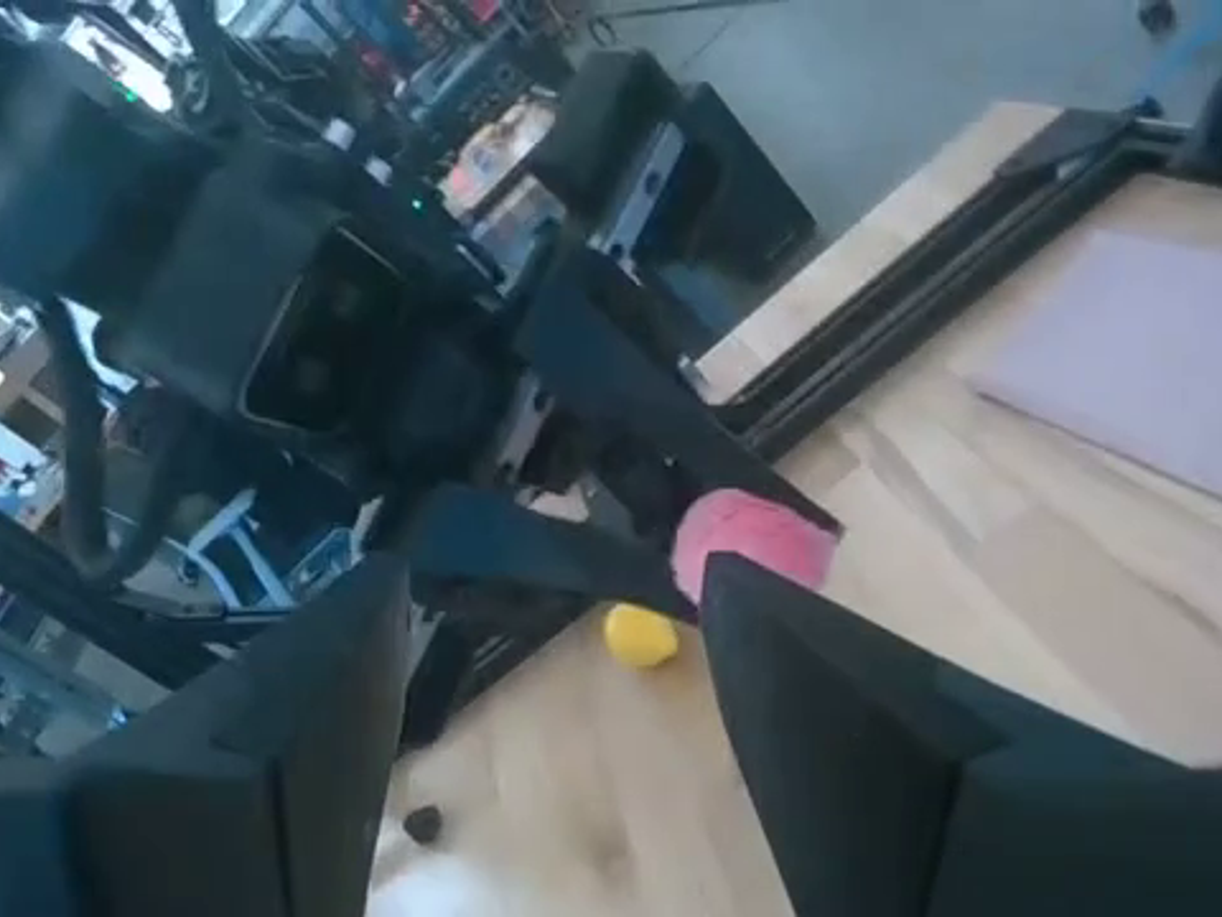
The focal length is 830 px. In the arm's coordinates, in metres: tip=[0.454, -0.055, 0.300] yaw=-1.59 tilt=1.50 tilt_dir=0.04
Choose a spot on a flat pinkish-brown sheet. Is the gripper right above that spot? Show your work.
Flat pinkish-brown sheet: at (1182, 357)
Spot straight below the gripper: below the picture
Offset right in the picture ≈ 0.188 m
Offset up in the picture ≈ 0.287 m
Picture right, in the arm's axes = (cos(yaw), sin(yaw)) = (cos(-1.59), sin(-1.59)) = (-0.019, -1.000)
Picture up, in the arm's axes = (-sin(yaw), cos(yaw)) = (1.000, -0.019)
Move = offset right × picture right + offset up × picture up = 0.188 × (-0.019, -1.000) + 0.287 × (1.000, -0.019) = (0.283, -0.193) m
New position = tip + move = (0.454, -0.055) + (0.283, -0.193) = (0.737, -0.248) m
Distance to move = √(0.283² + (-0.193)²) = 0.343 m
Lined up (within 0.02 m)? 0.343 ≥ 0.02, so no
